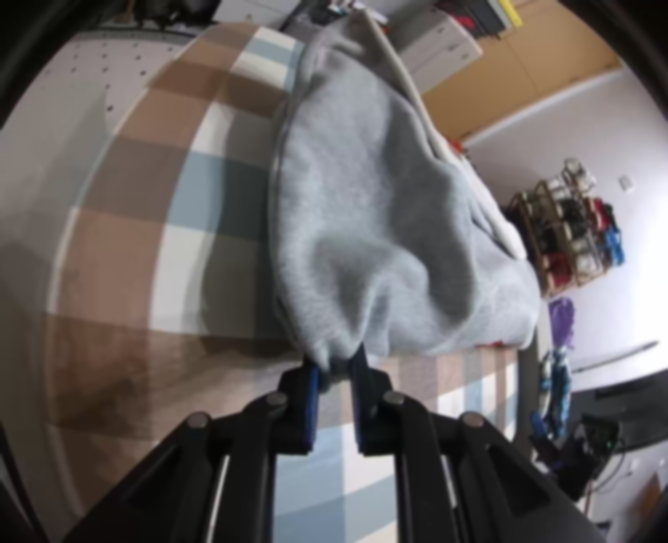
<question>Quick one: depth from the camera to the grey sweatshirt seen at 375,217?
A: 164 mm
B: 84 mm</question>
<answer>A</answer>
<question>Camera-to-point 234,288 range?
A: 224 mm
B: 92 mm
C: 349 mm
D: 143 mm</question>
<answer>D</answer>
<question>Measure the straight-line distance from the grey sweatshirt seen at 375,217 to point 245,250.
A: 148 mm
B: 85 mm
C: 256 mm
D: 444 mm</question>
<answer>B</answer>
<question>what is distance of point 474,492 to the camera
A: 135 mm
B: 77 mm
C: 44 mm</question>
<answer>C</answer>
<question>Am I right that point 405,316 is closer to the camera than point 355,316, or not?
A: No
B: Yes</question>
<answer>A</answer>
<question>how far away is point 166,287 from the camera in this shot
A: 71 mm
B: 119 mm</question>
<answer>B</answer>
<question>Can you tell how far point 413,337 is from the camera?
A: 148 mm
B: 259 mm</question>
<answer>A</answer>
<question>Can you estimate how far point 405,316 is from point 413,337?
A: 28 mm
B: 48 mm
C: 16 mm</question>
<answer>C</answer>
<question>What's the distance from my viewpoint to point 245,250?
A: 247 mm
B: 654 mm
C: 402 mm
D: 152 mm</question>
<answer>D</answer>
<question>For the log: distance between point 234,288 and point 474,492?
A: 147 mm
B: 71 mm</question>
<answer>A</answer>
